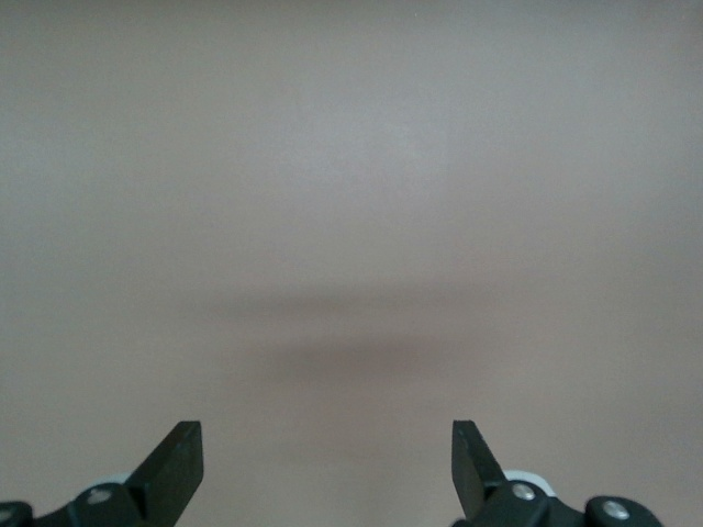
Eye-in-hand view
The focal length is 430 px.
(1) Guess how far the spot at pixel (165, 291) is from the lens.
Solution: 23.2 inches
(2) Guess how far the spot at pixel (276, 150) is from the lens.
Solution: 22.1 inches
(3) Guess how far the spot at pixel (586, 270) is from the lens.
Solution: 22.9 inches
